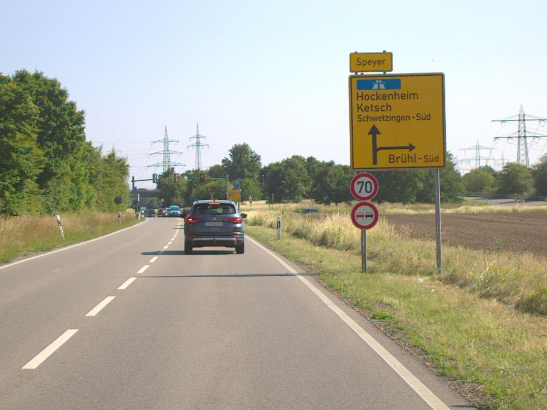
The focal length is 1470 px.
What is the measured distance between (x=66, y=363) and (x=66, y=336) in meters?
2.57

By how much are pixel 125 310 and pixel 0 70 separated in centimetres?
4910

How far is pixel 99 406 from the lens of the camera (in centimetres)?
1070

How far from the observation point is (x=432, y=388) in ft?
38.8

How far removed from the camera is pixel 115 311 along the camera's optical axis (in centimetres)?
1984

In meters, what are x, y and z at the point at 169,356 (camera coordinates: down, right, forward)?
(1.46, -1.01, 14.12)

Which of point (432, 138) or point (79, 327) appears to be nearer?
point (79, 327)

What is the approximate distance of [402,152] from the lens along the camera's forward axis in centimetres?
3079

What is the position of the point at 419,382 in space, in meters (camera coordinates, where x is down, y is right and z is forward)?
(1.46, 1.21, 12.15)

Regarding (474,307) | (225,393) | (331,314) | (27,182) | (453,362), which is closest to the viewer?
(225,393)

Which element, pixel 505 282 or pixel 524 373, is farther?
pixel 505 282

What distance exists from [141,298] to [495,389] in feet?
37.3

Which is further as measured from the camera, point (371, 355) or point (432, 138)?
point (432, 138)

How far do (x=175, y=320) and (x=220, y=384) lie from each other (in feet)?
20.6

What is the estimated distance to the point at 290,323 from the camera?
1808cm

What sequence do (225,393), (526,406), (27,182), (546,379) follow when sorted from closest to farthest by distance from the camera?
(526,406) → (225,393) → (546,379) → (27,182)

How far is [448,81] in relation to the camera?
30.8 m

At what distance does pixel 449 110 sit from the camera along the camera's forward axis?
101ft

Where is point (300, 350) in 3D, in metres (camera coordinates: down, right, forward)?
(1.45, 0.28, 14.66)

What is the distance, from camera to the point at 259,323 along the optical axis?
1778cm

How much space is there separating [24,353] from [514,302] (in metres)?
9.49

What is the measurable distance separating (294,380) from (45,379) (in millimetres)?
2087

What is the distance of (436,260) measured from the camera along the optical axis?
3444 cm
